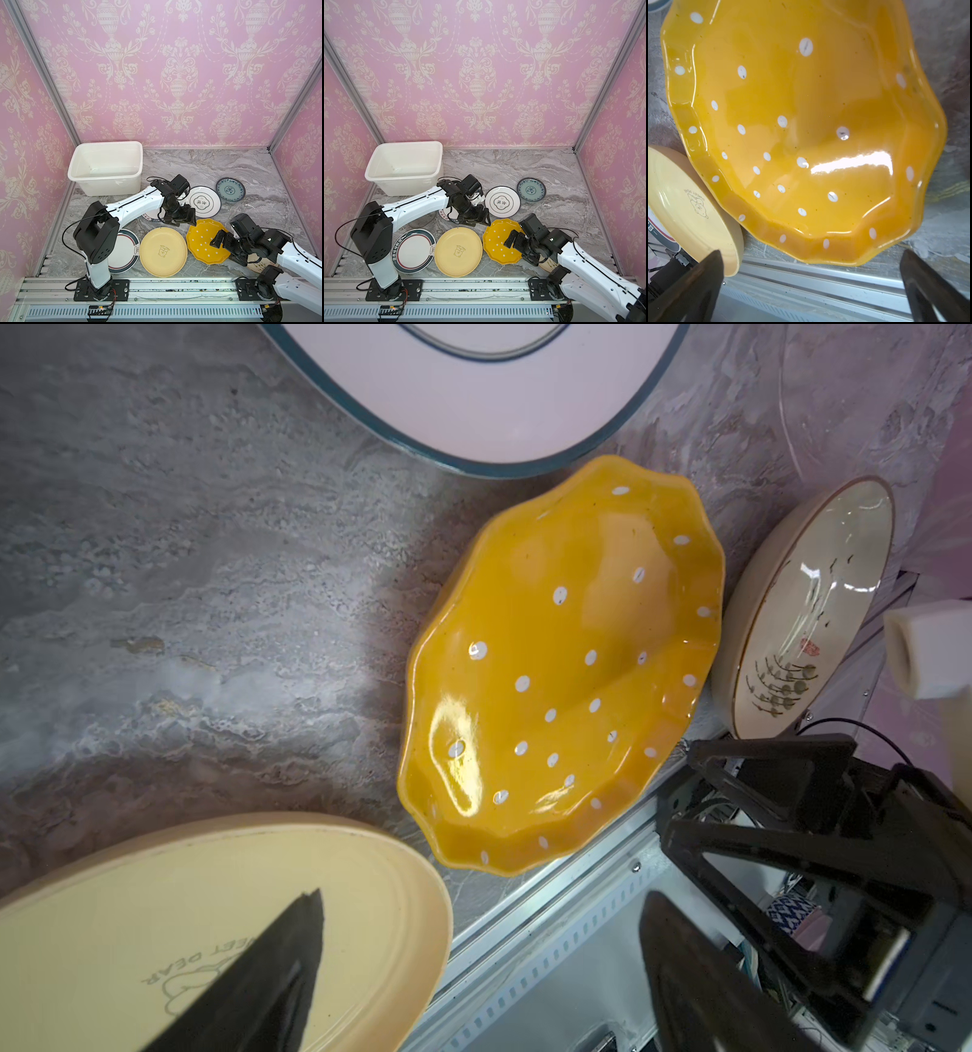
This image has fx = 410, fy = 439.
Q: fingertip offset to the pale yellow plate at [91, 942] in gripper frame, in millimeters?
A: Relative to the jaws and in their own frame, the pale yellow plate at [91, 942] is 136 mm to the left, 53 mm down and 30 mm forward.
